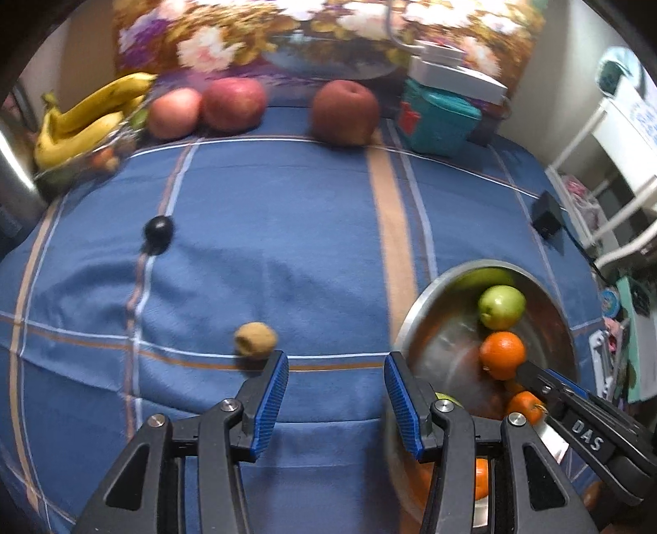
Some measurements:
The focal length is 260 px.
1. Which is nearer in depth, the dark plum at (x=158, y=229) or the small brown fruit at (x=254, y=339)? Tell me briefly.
The nearer one is the small brown fruit.
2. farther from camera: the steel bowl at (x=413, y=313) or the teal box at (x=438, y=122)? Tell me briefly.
The teal box is the more distant one.
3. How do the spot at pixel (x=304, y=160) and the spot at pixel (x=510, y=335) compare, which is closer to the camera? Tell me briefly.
The spot at pixel (x=510, y=335), I think.
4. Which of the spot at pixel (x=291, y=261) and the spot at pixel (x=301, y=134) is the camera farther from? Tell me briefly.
Probably the spot at pixel (x=301, y=134).
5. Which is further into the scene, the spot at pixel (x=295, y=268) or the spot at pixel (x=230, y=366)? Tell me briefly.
The farther one is the spot at pixel (x=295, y=268).
